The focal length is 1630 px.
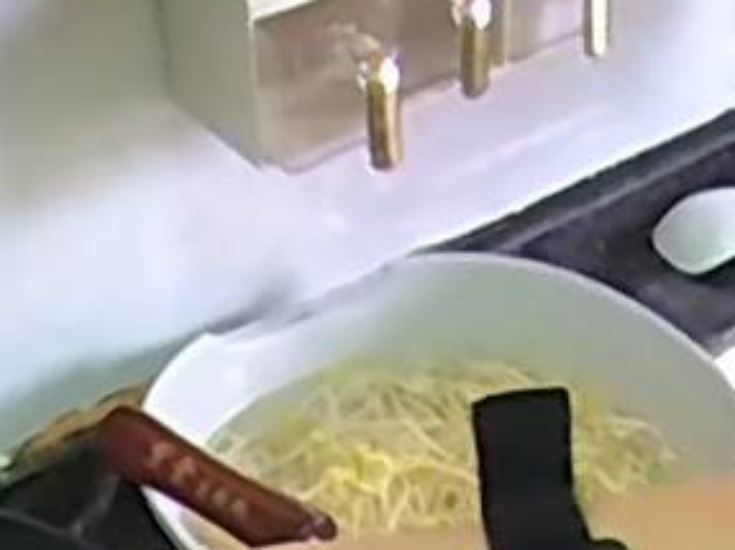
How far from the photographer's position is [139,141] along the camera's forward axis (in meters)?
0.85

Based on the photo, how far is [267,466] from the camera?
0.87 meters

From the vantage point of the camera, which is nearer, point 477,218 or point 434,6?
point 434,6

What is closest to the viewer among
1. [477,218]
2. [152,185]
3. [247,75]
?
[247,75]

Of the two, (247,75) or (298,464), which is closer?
(247,75)

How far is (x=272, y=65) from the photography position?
2.492ft

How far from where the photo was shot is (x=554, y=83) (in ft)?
3.54

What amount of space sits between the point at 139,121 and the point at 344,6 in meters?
0.14

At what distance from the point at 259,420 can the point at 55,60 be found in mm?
221

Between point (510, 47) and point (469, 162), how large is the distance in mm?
165

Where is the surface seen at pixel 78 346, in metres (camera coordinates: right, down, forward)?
(-0.148, 0.037, 0.863)

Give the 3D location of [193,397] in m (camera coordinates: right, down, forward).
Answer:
(-0.089, 0.063, 0.857)

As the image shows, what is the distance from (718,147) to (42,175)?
0.55m

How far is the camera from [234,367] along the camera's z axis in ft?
2.80

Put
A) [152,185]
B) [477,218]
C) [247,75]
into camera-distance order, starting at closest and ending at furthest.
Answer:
1. [247,75]
2. [152,185]
3. [477,218]

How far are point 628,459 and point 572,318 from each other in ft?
0.27

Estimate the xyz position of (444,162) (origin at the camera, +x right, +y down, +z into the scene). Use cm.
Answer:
(4.9, -7.2, 104.8)

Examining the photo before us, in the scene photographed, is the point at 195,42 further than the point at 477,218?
No

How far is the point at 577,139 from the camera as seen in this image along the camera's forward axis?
3.747ft

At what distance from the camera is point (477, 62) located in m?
0.83

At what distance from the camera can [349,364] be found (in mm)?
927

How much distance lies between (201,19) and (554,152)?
371mm

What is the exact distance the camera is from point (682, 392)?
0.85 meters
